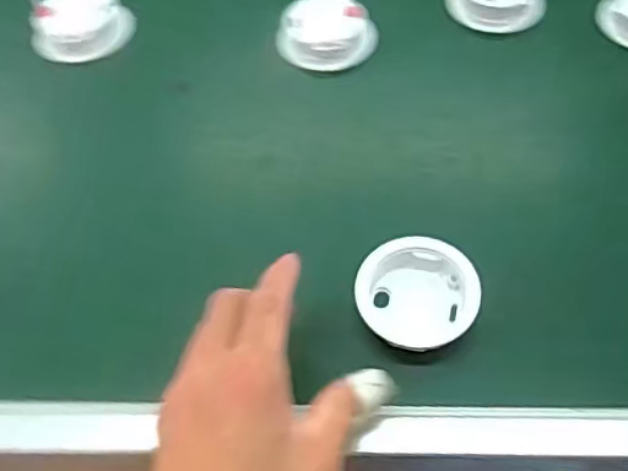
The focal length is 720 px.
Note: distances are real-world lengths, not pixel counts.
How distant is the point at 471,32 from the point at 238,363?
0.358 m

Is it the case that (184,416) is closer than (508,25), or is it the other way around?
(184,416)

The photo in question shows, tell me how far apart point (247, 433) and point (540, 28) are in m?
0.412

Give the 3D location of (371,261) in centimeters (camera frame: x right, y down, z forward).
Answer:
(3.5, 1.6, 43.9)

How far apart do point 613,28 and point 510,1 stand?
0.084m

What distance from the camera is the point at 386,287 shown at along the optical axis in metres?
0.452

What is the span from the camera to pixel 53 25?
605 mm

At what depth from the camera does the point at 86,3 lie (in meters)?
0.610

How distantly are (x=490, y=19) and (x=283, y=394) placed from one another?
1.215ft

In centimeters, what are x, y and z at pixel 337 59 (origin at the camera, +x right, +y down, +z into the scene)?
(1.9, -13.7, 56.1)

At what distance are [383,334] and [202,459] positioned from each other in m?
0.140

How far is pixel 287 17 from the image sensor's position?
0.572 m

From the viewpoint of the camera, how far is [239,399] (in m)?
0.335

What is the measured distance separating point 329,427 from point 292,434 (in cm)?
2.2

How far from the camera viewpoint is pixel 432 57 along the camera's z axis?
1.853ft

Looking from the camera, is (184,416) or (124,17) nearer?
(184,416)

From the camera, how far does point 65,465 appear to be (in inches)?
22.21

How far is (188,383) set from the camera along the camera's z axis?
34.7 centimetres

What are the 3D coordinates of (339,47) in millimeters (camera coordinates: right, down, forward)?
(20, -147, 561)

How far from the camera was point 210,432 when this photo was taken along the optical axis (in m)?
0.328
